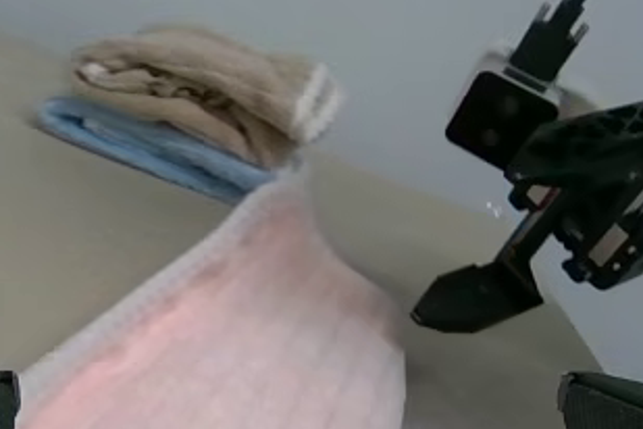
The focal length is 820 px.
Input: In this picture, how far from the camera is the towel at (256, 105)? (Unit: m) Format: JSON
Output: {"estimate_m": 0.458}
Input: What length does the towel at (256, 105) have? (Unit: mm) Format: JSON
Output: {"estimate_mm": 141}
